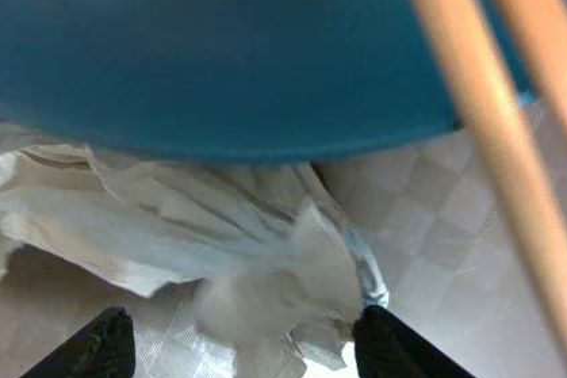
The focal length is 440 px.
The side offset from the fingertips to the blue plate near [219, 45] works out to four millimetres left.
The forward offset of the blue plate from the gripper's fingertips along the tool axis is thirty-four millimetres.
